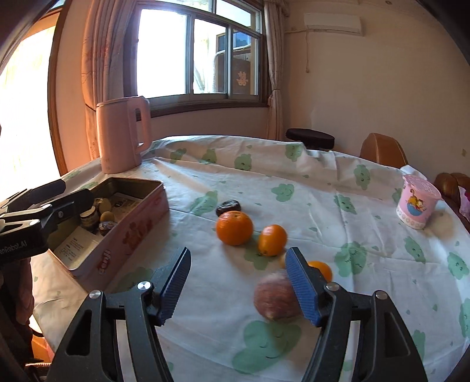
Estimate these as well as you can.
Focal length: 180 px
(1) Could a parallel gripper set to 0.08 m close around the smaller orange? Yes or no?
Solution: yes
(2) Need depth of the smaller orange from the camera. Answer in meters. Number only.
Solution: 0.199
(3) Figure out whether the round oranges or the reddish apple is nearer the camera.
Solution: reddish apple
